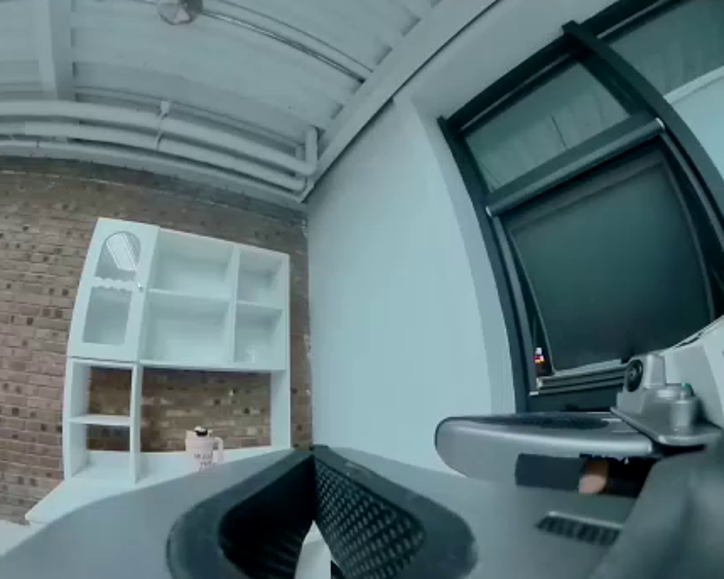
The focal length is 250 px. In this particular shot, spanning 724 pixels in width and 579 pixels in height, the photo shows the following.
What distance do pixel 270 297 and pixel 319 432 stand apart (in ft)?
2.858

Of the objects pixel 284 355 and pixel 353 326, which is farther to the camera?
pixel 353 326

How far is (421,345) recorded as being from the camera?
1.038 m

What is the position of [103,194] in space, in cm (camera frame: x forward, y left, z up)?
(107.1, 154.4, 66.1)

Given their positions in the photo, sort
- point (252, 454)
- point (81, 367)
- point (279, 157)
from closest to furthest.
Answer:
point (81, 367) < point (252, 454) < point (279, 157)

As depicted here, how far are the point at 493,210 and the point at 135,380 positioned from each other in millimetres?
1697

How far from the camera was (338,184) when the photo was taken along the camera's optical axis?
177.3 centimetres

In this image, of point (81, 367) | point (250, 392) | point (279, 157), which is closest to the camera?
point (81, 367)

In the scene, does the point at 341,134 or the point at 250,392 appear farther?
the point at 341,134

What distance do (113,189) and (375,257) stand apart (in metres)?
1.685

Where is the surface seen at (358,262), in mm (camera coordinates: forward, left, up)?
(1444, 17, 151)

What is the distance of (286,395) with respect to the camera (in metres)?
1.129

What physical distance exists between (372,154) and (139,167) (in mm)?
1551

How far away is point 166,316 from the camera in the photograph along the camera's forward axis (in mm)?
1050

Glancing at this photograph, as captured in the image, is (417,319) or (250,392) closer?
(417,319)

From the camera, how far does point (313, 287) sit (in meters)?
1.758

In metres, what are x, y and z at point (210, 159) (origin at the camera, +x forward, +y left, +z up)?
(1.356, 0.904, 0.848)

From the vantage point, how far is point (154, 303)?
0.961 meters

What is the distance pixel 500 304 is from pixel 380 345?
1.794 ft

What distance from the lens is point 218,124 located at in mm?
1514

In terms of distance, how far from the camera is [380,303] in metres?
1.262

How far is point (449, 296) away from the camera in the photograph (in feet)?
3.261

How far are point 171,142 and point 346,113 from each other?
3.709 feet
